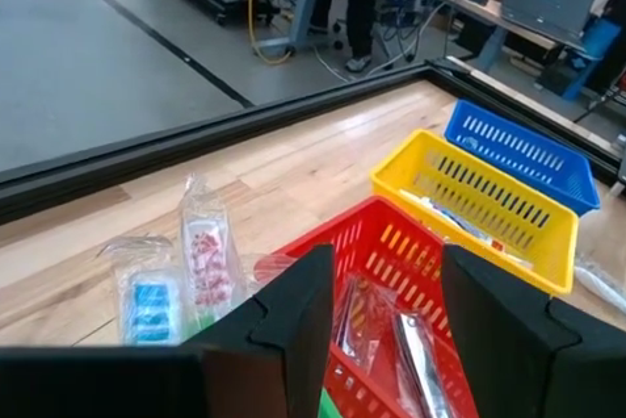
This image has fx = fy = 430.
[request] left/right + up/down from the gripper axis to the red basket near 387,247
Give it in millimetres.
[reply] right: 14, then down: 77
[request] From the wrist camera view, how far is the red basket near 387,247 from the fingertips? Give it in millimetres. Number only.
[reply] 178
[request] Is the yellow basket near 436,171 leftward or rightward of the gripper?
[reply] right
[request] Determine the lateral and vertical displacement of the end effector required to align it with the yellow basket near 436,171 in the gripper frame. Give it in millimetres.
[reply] right: 66, then down: 59
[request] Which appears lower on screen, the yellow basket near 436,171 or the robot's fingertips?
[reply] the robot's fingertips
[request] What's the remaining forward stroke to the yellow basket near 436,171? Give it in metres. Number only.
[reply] 0.276
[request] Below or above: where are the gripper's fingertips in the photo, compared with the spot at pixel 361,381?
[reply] above
